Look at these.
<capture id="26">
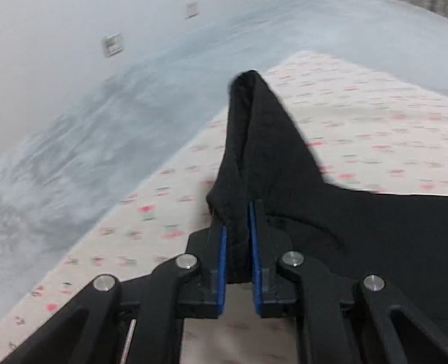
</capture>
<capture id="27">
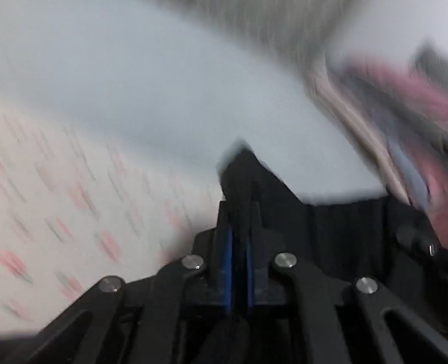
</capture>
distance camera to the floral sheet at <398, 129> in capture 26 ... 312 mm
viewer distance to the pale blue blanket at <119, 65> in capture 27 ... 330 mm
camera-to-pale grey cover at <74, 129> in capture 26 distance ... 359 mm
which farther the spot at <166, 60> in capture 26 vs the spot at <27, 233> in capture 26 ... The spot at <166, 60> in capture 26
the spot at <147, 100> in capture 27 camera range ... 309 mm
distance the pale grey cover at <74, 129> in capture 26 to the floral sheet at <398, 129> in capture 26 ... 482 mm
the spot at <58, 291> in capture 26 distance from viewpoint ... 212 mm
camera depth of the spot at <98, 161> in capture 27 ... 203 mm
